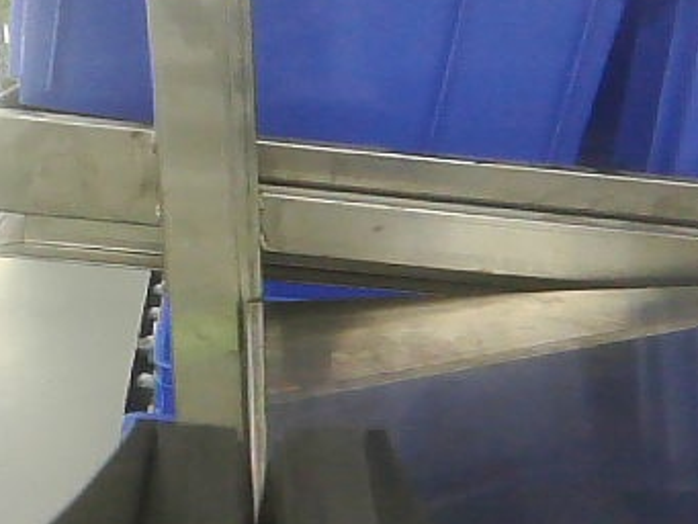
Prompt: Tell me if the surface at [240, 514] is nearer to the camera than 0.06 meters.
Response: No.

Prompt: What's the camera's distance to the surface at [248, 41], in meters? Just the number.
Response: 0.61

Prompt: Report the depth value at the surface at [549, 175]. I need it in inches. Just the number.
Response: 29

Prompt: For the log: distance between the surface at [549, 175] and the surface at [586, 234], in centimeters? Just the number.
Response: 5

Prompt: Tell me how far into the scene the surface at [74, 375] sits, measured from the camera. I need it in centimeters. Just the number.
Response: 213

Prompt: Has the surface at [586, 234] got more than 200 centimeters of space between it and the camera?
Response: No.

